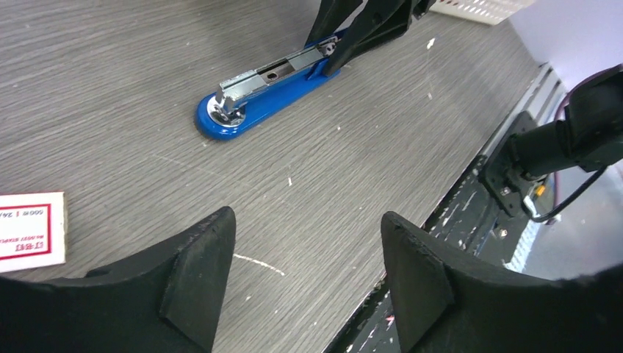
Prompt: How far do I shift left or right to line up with the small white-and-red packet seen at [33, 220]? Answer in a sentence.
Response: My estimate is 5.6 in left.

Prompt: Give the along-axis distance from the fingertip plane to the small white-and-red packet seen at [33, 220]. Tell me briefly.
Response: Approximately 0.2 in.

